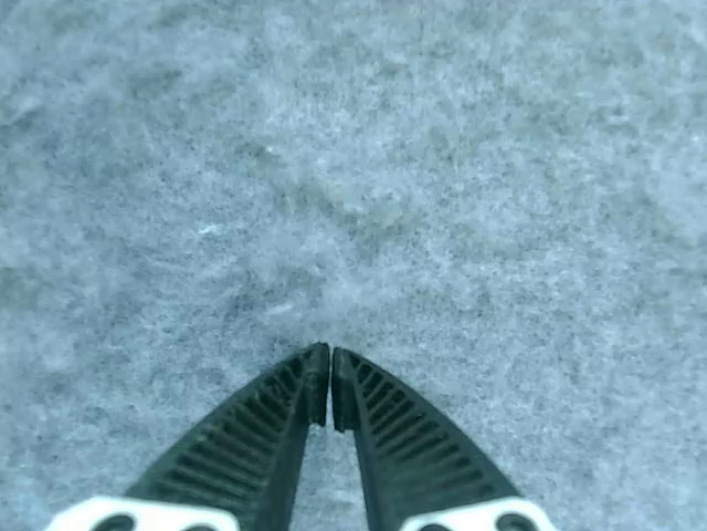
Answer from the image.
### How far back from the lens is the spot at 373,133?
Roughly 5.6 in.

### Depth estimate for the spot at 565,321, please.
Roughly 5.3 in.

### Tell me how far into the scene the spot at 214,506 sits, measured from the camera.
Roughly 3.0 in.

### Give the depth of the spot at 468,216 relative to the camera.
Roughly 5.5 in.

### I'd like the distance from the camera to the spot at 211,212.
Roughly 5.6 in.

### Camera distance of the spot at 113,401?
Roughly 5.3 in.

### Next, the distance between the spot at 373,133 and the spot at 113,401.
Roughly 4.0 in.

